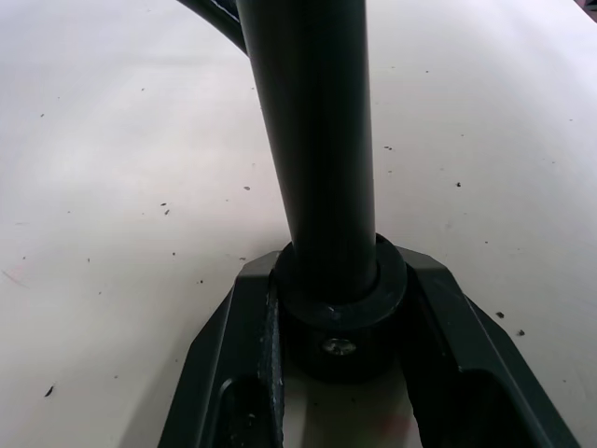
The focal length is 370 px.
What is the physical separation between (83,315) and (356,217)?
8.2 centimetres

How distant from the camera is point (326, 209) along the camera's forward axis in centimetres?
6.2

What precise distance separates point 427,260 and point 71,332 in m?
0.09

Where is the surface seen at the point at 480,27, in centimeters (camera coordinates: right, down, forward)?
(10.8, -11.4, 21.8)

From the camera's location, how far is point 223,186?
133 mm

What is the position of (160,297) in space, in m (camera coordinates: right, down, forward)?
(-0.039, 0.022, 0.103)

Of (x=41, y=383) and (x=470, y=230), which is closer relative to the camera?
(x=41, y=383)

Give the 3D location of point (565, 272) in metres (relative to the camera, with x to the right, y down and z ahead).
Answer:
(0.076, 0.015, 0.104)

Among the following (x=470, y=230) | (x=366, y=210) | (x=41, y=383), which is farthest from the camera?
(x=470, y=230)

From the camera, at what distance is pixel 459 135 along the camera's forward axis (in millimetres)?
150

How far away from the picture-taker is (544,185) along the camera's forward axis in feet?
0.42

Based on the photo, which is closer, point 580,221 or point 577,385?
point 577,385

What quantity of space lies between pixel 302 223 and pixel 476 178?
0.09 m

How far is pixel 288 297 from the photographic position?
7.2 cm

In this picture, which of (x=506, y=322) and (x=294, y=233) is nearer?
(x=294, y=233)

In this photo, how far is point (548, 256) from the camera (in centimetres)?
10.8

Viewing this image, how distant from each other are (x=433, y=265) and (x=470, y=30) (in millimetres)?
199

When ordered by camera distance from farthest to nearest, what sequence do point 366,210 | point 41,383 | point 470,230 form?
point 470,230 > point 41,383 > point 366,210

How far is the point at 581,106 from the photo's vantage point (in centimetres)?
15.9

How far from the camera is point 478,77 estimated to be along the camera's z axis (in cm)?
18.1

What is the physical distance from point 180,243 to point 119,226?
24 millimetres

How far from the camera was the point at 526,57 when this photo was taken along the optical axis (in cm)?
19.2
